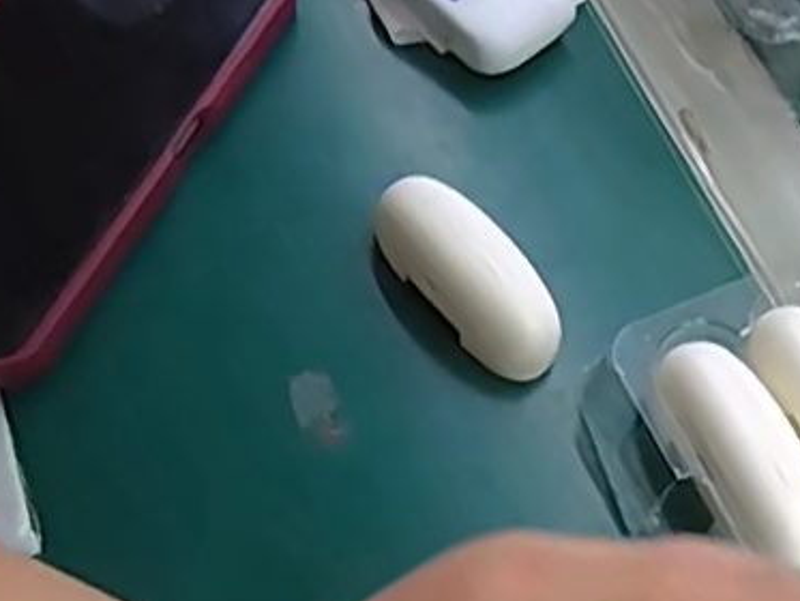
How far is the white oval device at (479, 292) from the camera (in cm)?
34.4
